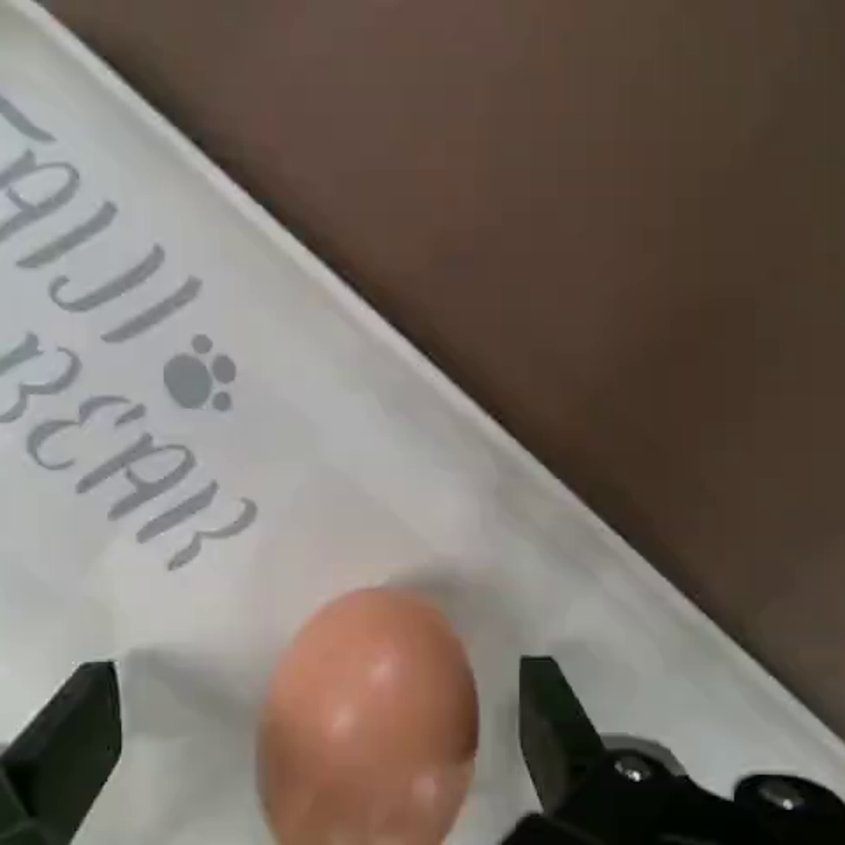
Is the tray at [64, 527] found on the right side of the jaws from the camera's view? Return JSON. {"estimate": false}
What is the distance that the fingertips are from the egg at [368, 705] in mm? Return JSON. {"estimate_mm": 34}
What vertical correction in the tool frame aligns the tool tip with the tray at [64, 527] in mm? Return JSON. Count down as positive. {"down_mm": -33}
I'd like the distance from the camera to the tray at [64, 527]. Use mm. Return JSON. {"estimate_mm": 149}
